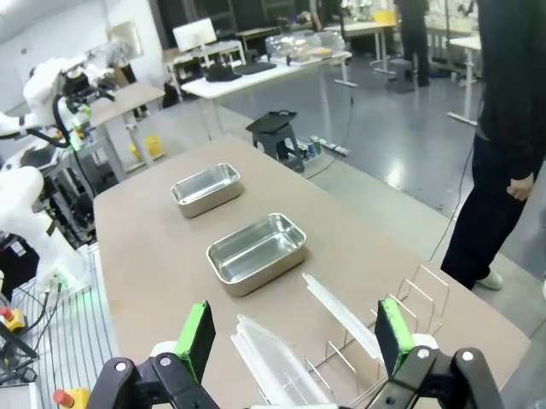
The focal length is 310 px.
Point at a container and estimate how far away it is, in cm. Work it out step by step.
Position in the image: (260, 251)
Edges: (217, 275), (302, 231)
Size in pixels = √((302 - 217)² + (275 - 231)²) = 96 px
Physical size ≈ 19.3 cm
Distance from the camera = focal length · physical size / size in pixels = 310 · 19.3 / 96 = 62.3 cm
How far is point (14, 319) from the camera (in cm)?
70.0
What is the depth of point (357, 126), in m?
3.064
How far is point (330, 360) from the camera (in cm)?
44.6
